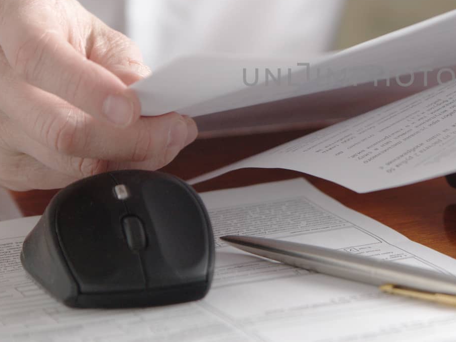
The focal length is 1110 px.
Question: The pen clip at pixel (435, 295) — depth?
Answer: 42.0 cm

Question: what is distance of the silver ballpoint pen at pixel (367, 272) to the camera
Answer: 43.7 cm

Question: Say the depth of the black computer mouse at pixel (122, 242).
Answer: 43.9 cm

